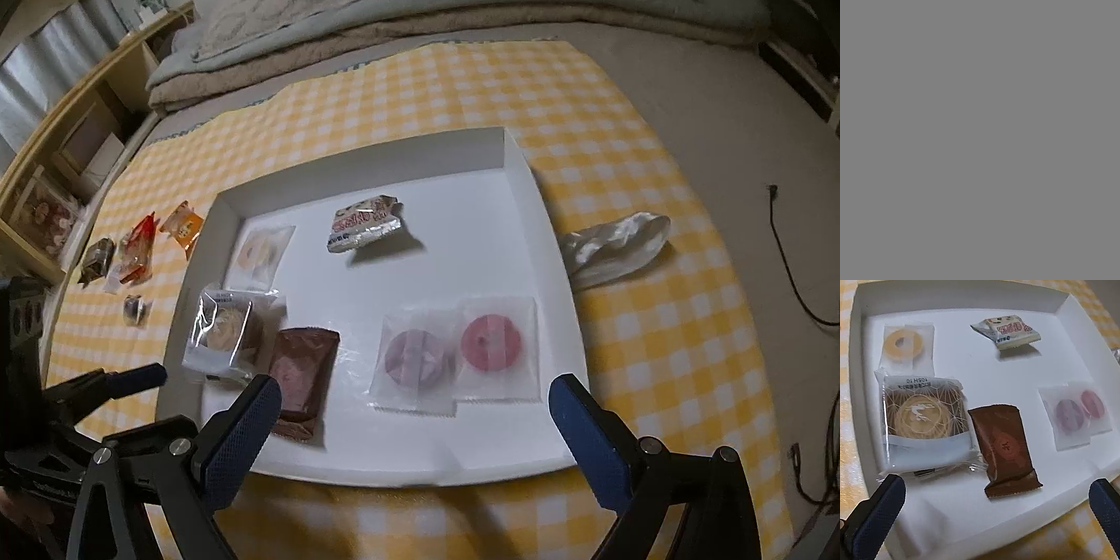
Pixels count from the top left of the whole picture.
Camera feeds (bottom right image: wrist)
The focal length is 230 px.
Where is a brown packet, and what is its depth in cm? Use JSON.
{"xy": [1005, 447], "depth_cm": 19.6}
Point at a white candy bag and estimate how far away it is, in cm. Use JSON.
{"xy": [1007, 331], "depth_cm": 23.9}
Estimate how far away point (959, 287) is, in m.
0.232
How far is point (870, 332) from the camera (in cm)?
20.3
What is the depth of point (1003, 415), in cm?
21.3
